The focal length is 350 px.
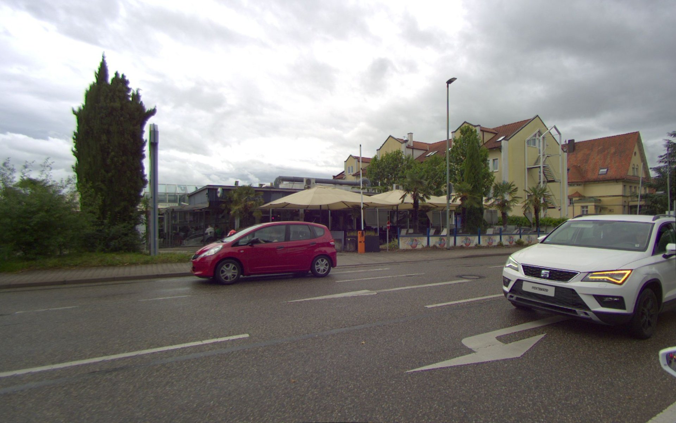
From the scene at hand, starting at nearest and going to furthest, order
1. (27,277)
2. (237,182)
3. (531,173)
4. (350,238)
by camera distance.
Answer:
(27,277) → (350,238) → (237,182) → (531,173)

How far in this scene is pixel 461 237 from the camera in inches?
771

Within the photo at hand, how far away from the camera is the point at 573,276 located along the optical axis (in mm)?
4647

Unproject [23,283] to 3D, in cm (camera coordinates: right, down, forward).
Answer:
(-749, 156, 818)

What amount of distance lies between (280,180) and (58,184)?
3557 centimetres

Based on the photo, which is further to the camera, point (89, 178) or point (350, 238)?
point (350, 238)

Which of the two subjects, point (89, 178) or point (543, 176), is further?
point (543, 176)

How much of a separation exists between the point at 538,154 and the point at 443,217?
84.4 feet

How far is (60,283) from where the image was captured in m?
8.24

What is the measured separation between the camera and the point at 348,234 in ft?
57.3

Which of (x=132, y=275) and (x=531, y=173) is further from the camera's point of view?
(x=531, y=173)

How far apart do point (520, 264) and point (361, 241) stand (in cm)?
1147

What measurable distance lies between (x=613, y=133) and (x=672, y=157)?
1207 centimetres

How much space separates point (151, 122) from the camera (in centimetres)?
1282

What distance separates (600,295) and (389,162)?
141 feet

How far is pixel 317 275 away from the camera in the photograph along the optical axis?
9.43 m

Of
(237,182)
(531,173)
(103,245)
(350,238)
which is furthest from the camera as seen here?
(531,173)

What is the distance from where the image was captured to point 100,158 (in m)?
12.9

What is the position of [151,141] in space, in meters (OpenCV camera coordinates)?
(-6.90, -2.53, 12.62)

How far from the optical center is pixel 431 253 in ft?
51.6

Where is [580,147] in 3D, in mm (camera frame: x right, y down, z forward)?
(44516, -11808, 64333)

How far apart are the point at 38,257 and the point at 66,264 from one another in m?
0.76

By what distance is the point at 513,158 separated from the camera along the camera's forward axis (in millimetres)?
41349
